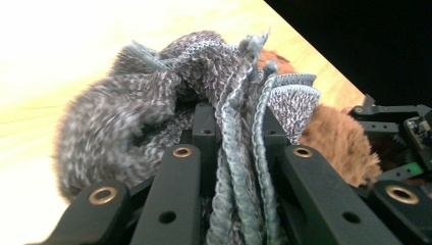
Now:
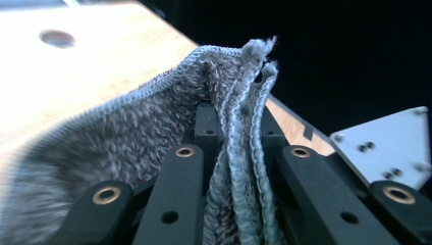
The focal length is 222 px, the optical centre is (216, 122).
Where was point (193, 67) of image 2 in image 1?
moved
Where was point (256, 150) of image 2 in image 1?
moved
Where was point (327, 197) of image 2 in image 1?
on the gripper
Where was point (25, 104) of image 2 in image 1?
[105, 24]
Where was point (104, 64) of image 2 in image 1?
out of view
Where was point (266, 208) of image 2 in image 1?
moved
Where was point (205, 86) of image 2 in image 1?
moved
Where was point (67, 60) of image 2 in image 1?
out of view
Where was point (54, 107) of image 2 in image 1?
[129, 31]
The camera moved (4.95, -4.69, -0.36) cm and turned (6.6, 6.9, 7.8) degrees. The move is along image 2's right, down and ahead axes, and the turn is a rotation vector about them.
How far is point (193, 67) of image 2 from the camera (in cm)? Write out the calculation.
Match in image 1: it moved, so can't triangulate
Depth ≈ 12.0 cm
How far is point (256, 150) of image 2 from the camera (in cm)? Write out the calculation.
Match in image 1: it moved, so can't triangulate
Depth ≈ 8.1 cm
